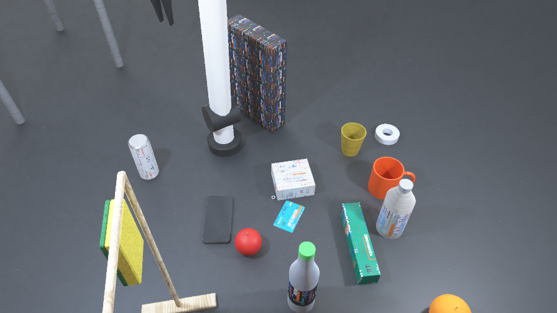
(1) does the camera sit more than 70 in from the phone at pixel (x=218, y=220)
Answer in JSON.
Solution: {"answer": false}
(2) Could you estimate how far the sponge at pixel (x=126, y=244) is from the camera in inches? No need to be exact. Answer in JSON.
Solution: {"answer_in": 21}
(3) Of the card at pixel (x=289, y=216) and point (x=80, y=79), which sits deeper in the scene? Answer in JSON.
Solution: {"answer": "point (x=80, y=79)"}
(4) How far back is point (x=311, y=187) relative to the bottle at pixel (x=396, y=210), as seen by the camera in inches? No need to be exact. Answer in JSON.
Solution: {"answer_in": 6}
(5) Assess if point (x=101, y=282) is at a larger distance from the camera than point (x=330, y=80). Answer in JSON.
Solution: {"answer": false}
